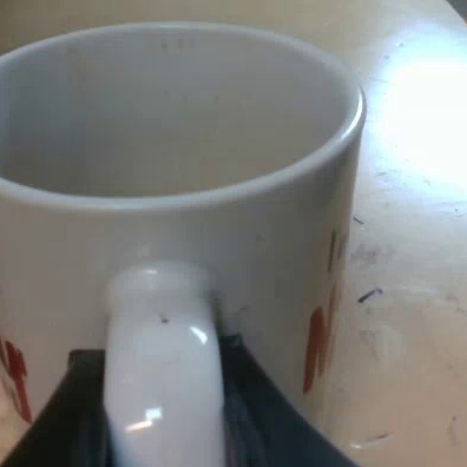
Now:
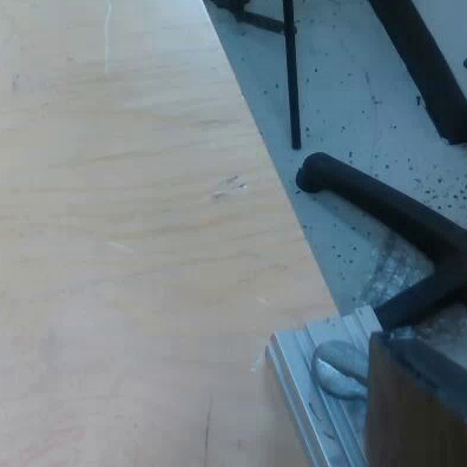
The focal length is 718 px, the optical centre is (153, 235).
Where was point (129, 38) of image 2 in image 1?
out of view
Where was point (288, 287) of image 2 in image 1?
out of view
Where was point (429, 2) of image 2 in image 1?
out of view
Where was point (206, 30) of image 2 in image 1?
out of view
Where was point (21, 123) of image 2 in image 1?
out of view
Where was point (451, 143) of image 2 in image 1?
out of view
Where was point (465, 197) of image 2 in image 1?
out of view
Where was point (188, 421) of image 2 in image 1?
out of view
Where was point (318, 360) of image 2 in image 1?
out of view
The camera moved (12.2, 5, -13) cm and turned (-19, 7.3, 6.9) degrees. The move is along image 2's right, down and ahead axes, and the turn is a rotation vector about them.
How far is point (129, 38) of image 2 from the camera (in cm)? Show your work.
In image 1: out of view, so can't triangulate
Depth ≈ 36.2 cm
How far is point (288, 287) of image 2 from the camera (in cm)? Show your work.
In image 1: out of view, so can't triangulate
Depth ≈ 29.9 cm
